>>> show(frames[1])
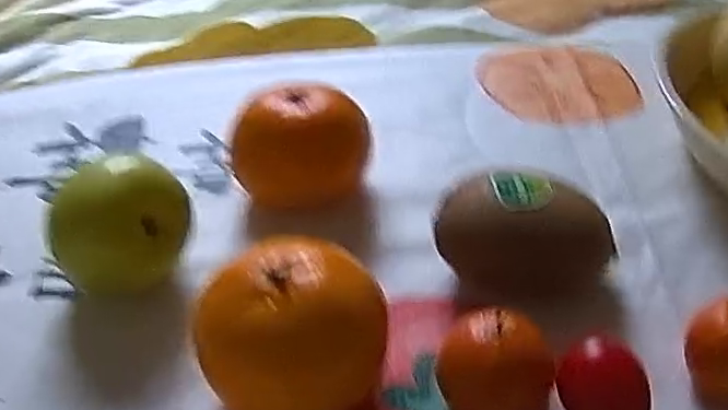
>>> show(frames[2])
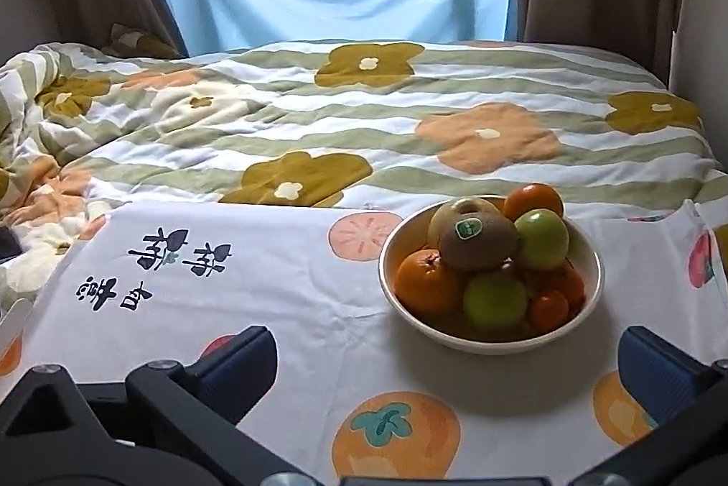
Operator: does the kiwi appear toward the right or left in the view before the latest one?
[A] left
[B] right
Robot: [B] right
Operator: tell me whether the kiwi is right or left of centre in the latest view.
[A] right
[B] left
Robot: [A] right
